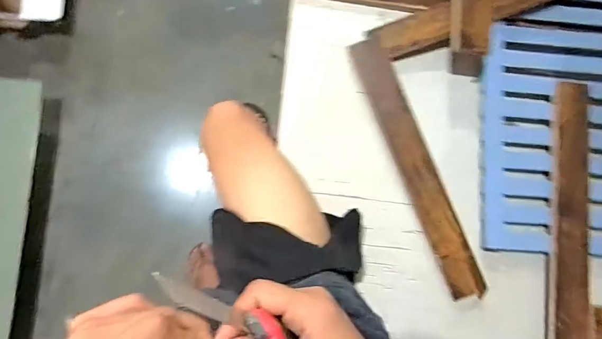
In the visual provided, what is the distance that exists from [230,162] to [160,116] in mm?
995

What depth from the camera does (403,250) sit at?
26.45 inches

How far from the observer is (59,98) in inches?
57.38

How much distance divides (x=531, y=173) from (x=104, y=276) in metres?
1.42

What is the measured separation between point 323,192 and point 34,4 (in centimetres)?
131.2

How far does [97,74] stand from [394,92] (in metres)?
1.23

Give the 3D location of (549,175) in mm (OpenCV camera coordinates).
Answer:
(438, 10, 693)

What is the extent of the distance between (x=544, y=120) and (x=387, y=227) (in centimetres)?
34.9

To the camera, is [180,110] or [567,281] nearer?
[567,281]

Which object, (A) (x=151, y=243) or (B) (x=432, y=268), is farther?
(A) (x=151, y=243)

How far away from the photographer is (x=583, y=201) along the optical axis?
66.1 centimetres

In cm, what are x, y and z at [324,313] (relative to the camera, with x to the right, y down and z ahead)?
(1.5, 9.6, 26.3)

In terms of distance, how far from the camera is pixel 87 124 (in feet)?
4.82

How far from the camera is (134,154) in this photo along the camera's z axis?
1.50m

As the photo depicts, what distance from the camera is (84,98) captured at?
1.47 m

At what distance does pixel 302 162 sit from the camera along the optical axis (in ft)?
2.22

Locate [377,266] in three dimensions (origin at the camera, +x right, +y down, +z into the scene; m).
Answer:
(0.131, 0.164, 0.671)

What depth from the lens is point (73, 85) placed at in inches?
57.51

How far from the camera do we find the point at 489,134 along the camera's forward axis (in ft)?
2.29

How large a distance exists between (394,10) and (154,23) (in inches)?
40.66
